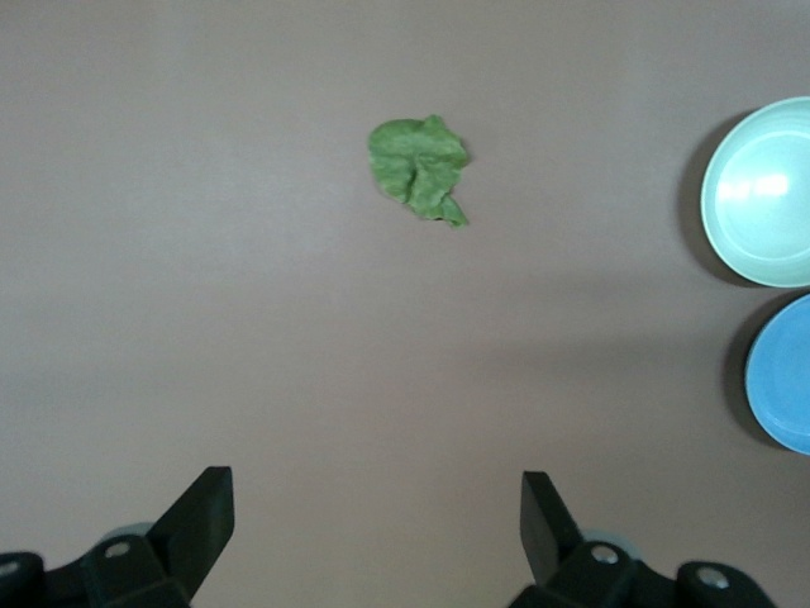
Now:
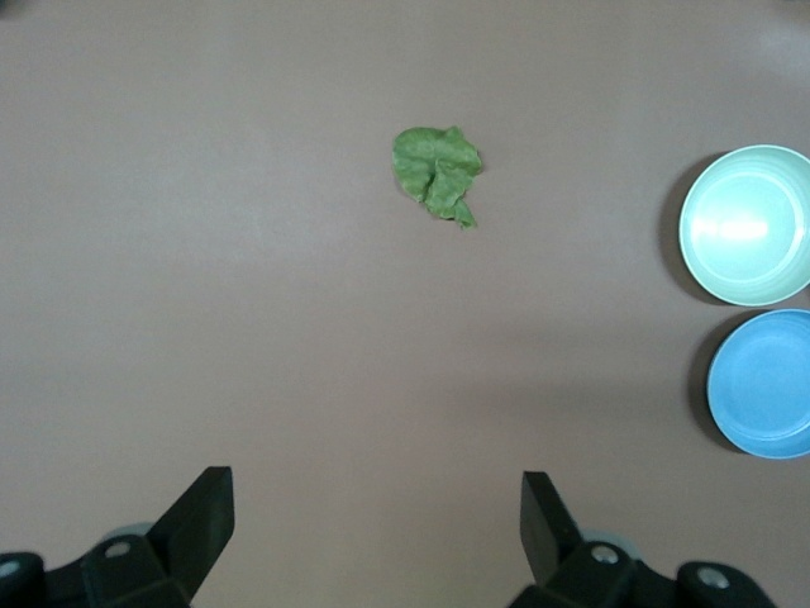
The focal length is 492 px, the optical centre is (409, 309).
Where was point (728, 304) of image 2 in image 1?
[764, 286]
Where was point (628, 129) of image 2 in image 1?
[633, 96]
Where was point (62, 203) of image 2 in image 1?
[30, 240]
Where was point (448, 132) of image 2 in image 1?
[427, 122]
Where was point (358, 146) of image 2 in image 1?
[330, 148]
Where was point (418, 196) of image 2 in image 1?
[400, 197]
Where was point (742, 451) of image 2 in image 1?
[785, 448]
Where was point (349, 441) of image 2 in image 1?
[352, 465]
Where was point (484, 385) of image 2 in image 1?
[491, 397]
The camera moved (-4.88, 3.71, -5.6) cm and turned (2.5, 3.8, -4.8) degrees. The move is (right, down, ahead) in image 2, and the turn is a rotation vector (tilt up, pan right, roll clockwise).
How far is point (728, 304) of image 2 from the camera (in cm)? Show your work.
Match in image 1: (764, 286)
Lens distortion: small
Without the rotation = (764, 286) rotated by (-2.5, -3.8, 4.8) degrees = (716, 335)
Shift in y = 335 − 304 = 31 px
Pixels from centre = 335 − 309 = 26 px
Depth = (focal length × move down − pixels from centre × move ahead) ÷ shift = (492 × 3.71 − 26 × (-5.6)) ÷ 31 = (1825.32 − (-145.6)) ÷ 31 = 1970.92 ÷ 31 = 63.6 cm
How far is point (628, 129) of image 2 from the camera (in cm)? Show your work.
Match in image 1: (633, 96)
Lens distortion: small
Without the rotation = (633, 96) rotated by (-2.5, -3.8, 4.8) degrees = (607, 144)
Shift in x = 607 − 628 = -21 px
Pixels from centre = 607 − 409 = 198 px
Depth = (focal length × move right − pixels from centre × move ahead) ÷ shift = (492 × (-4.88) − 198 × (-5.6)) ÷ (-21) = (-2400.96 − (-1108.8)) ÷ (-21) = -1292.16 ÷ (-21) = 61.5 cm
